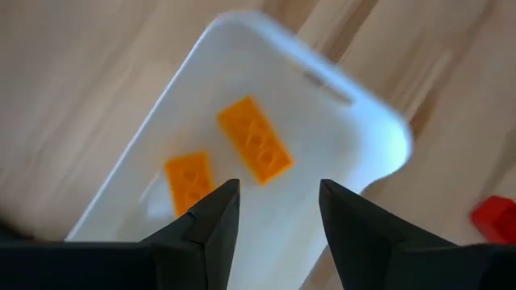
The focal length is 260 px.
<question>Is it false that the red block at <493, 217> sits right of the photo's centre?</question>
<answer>no</answer>
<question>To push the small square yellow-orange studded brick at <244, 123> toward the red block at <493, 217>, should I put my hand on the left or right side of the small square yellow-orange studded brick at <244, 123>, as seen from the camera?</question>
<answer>left</answer>
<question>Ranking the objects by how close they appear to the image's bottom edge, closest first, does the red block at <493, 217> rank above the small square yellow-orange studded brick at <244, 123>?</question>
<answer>yes</answer>
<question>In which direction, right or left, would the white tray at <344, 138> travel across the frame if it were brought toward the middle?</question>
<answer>left</answer>
